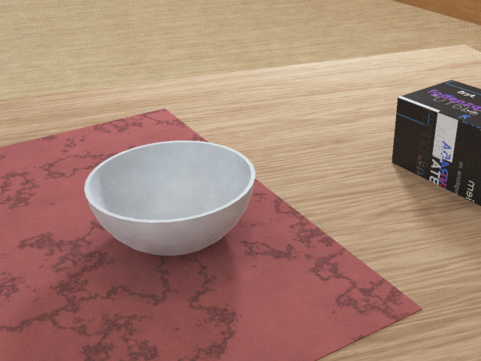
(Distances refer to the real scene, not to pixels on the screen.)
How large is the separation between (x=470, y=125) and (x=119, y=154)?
0.289m

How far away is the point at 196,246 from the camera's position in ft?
1.413

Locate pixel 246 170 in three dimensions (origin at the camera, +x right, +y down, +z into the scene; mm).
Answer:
(5, -8, 477)

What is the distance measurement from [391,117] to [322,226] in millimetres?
240

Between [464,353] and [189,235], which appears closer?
[464,353]

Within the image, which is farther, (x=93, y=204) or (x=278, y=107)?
(x=278, y=107)

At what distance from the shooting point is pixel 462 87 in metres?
0.562

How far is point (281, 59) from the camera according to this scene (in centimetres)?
292.8

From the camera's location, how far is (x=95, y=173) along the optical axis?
0.472 meters

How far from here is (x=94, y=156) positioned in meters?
0.616

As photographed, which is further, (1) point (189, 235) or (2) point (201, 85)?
(2) point (201, 85)

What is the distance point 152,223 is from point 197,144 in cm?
12.6

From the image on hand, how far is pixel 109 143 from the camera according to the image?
25.34 inches

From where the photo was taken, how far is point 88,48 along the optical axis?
3219 millimetres

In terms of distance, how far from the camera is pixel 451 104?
0.527m

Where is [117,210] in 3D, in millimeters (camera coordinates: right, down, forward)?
(-99, 25, 485)

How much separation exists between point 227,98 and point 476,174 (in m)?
0.344
